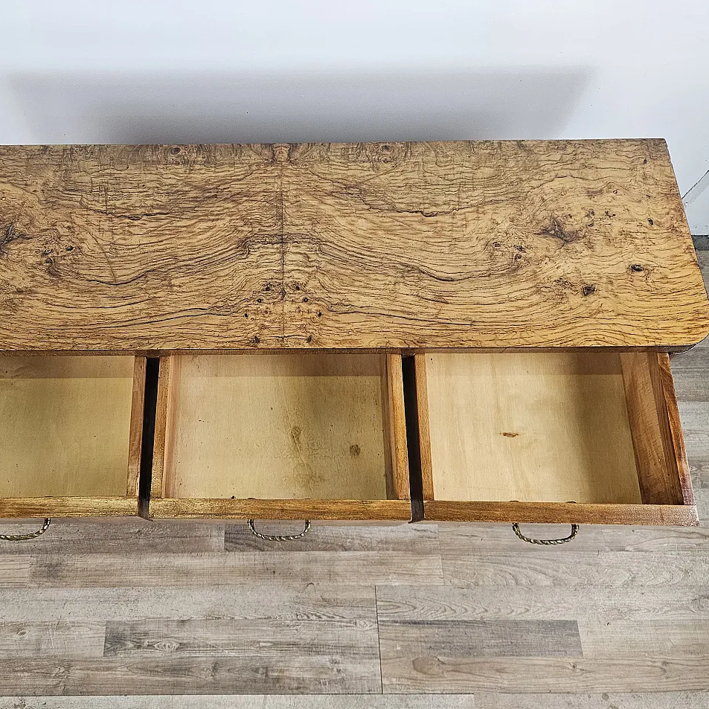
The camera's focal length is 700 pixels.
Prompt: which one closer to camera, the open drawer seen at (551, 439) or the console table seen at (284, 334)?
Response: The console table

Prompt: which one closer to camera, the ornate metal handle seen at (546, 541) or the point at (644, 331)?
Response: The point at (644, 331)

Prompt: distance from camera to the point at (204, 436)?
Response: 101.2 cm

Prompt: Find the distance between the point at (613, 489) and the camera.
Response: 98.0 cm

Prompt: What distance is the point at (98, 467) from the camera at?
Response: 101.3 cm

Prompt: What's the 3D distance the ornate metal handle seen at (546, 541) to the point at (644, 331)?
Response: 36.8 cm

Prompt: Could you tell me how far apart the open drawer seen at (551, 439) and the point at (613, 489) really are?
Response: 10.4 cm

